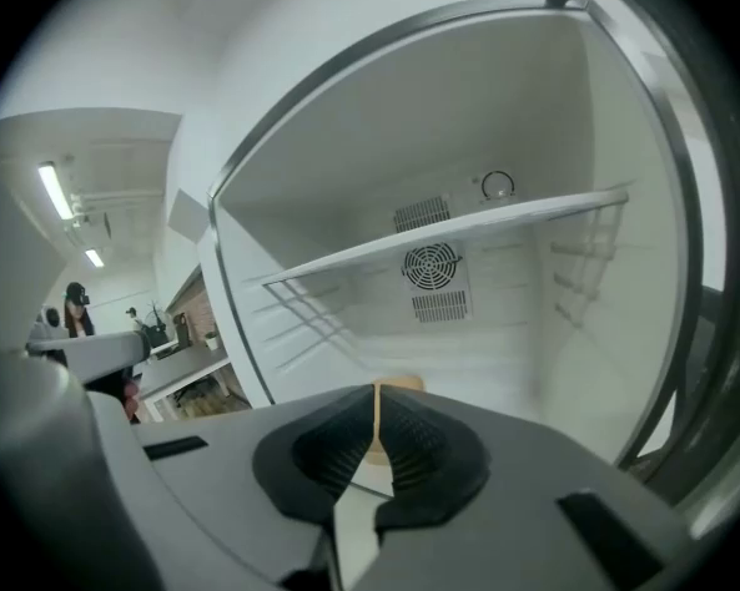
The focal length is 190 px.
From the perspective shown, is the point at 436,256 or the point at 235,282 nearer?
the point at 235,282

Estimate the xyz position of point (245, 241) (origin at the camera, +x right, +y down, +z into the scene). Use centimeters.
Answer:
(-16.4, -7.1, 21.9)

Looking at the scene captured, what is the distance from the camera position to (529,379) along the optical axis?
251 mm

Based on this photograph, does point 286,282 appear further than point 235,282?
Yes

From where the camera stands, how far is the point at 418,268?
29.4 cm

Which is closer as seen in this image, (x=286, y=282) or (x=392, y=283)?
(x=286, y=282)

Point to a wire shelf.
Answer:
(482, 232)

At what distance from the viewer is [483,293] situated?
26.5cm

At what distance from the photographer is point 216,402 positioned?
1.986 m

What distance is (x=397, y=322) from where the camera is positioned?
0.351 meters

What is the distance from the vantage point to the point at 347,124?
0.131m

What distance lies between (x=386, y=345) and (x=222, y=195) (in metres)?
0.364

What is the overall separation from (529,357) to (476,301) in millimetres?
139

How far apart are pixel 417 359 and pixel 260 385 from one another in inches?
10.80

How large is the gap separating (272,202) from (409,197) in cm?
20.7

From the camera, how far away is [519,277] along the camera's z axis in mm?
231

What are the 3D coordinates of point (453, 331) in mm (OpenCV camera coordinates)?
(144, 62, 304)

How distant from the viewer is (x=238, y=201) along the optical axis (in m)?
0.200

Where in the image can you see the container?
[402, 384]
